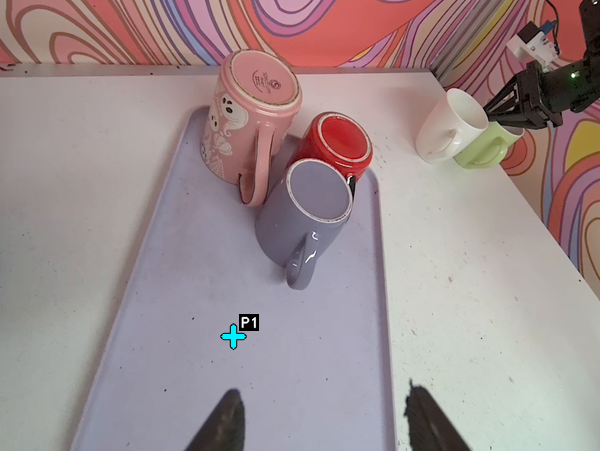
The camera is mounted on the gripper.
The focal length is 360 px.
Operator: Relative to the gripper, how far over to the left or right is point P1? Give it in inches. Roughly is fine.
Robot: 3 in left
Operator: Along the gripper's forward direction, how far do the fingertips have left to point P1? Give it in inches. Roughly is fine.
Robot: about 8 in
